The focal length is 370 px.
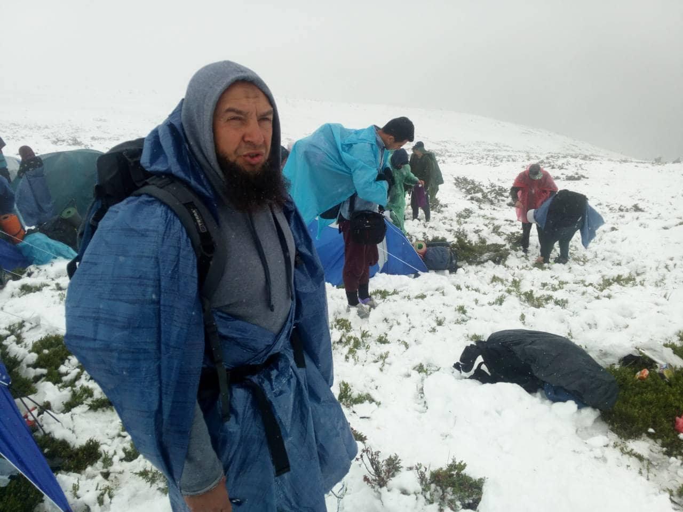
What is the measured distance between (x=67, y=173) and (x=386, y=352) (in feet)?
27.4

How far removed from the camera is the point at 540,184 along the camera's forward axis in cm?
856

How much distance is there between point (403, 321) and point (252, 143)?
178 inches

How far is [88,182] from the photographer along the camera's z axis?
28.6ft

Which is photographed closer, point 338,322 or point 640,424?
point 640,424

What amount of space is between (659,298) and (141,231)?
24.9ft

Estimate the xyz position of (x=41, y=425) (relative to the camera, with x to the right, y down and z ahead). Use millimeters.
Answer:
(-2844, 1608, 3559)

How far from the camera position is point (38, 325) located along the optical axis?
16.8ft

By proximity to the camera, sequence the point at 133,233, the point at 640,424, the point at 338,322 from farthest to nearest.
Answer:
the point at 338,322 → the point at 640,424 → the point at 133,233

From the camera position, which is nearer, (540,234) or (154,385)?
(154,385)

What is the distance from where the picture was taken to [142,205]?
1.25 m

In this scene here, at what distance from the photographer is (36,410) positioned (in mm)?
3727

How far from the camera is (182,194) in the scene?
1.32 m

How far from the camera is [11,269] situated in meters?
6.63

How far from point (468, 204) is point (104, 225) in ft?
44.1

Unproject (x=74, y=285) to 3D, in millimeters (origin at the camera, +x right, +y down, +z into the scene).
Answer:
(-867, 94, 1217)

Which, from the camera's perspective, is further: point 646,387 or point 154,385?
point 646,387

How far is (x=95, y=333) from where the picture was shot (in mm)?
1176

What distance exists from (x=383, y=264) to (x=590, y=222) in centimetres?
481

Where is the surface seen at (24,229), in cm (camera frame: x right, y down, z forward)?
(-676, -56, 800)

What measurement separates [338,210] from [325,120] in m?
52.2

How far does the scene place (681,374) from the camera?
394cm

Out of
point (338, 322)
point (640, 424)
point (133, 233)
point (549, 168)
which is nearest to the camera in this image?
point (133, 233)
